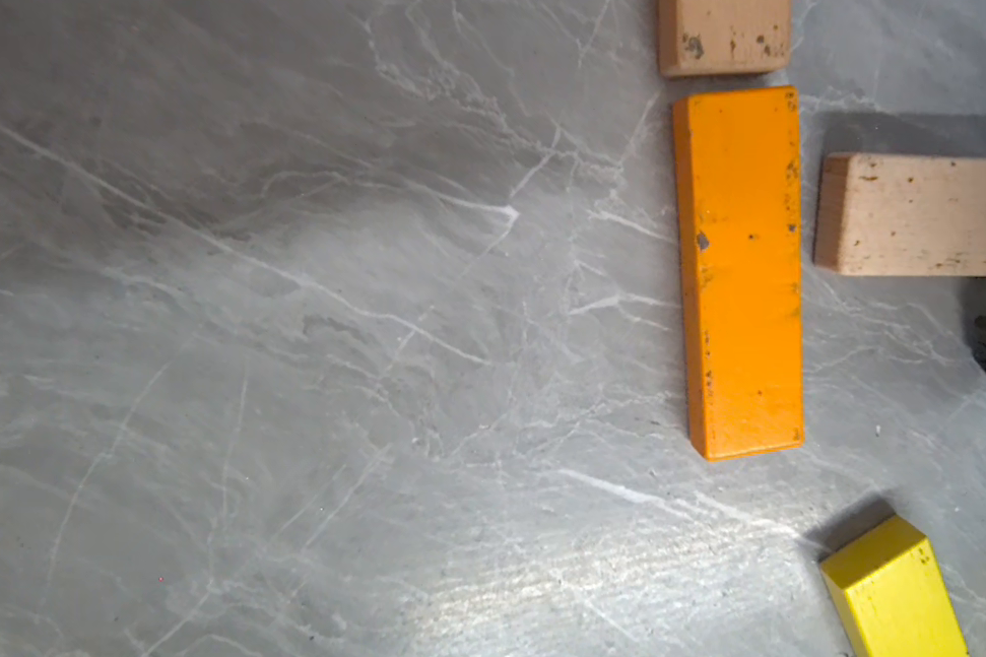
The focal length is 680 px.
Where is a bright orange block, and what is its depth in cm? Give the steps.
Pixel: (736, 134)
Edges: (734, 93), (752, 453)
Size in the image = √((752 − 734)² + (453 − 93)²) = 360 px
Actual size ≈ 8.5 cm
Distance = focal length × actual size ÷ size in the image = 680 × 8.5 ÷ 360 = 16.1 cm
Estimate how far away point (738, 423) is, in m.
0.179
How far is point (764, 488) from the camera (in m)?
0.201
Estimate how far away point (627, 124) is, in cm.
17.2
